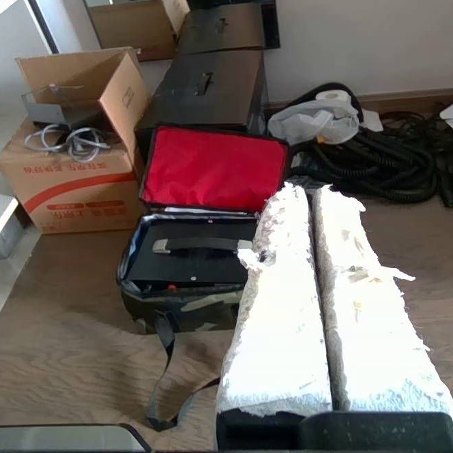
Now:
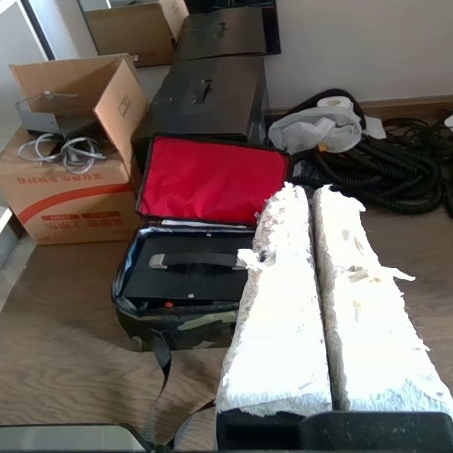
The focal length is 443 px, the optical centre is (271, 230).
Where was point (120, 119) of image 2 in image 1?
[124, 110]
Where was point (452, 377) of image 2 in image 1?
[446, 357]
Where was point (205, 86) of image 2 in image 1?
[206, 79]
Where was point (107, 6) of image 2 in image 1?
[109, 2]
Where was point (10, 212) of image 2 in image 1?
[16, 201]
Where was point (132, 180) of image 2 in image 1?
[135, 169]
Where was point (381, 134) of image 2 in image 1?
[378, 127]
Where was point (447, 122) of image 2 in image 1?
[442, 115]
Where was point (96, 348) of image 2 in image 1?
[101, 332]
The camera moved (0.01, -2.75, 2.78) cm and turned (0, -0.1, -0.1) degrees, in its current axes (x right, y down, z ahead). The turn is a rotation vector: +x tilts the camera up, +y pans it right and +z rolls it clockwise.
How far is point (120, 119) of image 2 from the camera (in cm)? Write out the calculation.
Same point in image 1: (124, 110)
Lens distortion: small
Without the rotation = (124, 110) rotated by (0, 0.1, 0.1) degrees = (125, 110)
Disparity in y = 110 - 119 = -9 px, too small to triangulate
Depth ≈ 93.5 cm
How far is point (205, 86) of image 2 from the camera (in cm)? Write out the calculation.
Same point in image 1: (206, 79)
Lens distortion: small
Without the rotation = (206, 79) rotated by (0, 0.1, 0.1) degrees = (207, 79)
Disparity in y = 79 - 86 = -7 px, too small to triangulate
Depth ≈ 108.0 cm
